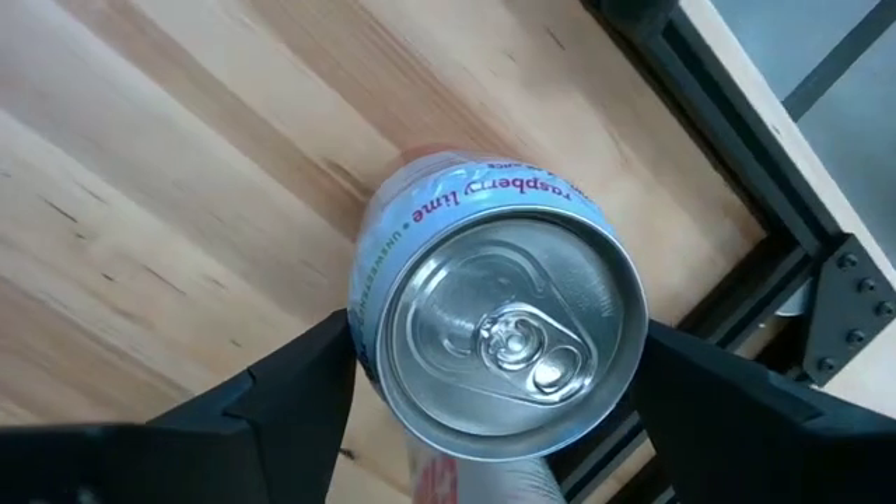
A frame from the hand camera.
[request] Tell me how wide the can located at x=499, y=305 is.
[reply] 2.5 inches.
